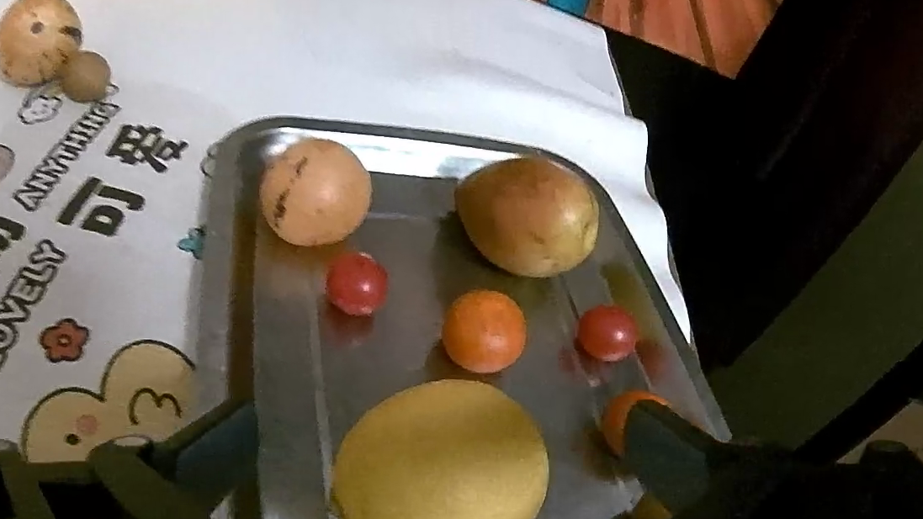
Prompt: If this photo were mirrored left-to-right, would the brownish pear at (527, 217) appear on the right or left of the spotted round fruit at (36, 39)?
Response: Left

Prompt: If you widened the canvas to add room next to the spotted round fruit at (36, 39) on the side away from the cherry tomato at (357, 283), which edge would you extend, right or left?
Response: Left

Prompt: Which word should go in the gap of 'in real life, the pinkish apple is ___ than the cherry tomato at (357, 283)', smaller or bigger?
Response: Bigger

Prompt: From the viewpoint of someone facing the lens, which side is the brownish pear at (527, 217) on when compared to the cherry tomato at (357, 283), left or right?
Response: Left

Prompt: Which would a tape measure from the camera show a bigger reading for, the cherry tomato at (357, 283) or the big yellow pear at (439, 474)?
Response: The cherry tomato

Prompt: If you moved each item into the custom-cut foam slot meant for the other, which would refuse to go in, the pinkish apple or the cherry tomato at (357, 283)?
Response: The pinkish apple

